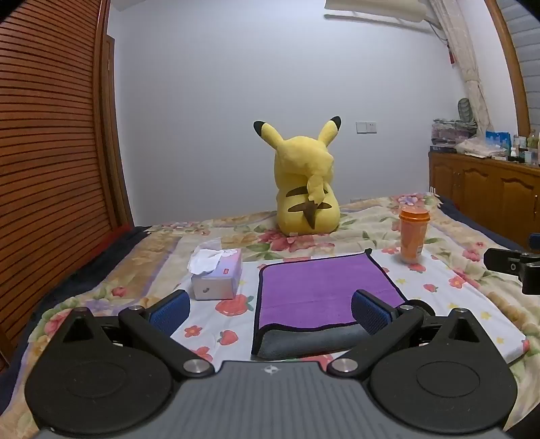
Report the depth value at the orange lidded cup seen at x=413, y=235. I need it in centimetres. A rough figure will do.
54 cm or so.

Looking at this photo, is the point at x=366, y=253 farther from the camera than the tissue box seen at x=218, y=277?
yes

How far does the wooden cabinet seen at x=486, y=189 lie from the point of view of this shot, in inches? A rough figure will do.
The depth is 45 in.

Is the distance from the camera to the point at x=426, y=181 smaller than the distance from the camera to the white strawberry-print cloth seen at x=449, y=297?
no

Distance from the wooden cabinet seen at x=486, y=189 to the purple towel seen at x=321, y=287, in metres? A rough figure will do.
I get 1.45 m.

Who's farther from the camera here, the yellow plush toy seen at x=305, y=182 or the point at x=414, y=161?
The point at x=414, y=161 is deeper.

